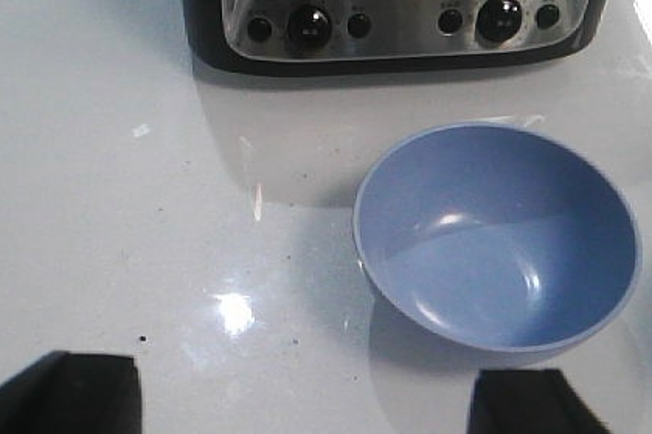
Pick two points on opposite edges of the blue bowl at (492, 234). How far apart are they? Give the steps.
Physical span: about 13.3 cm
Opposite edges: (363, 182), (630, 293)
Apparent span = sqrt((630 - 363)^2 + (293 - 182)^2) = 289 px
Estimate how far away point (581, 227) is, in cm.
39.4
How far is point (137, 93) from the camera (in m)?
0.494
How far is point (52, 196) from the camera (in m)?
0.443
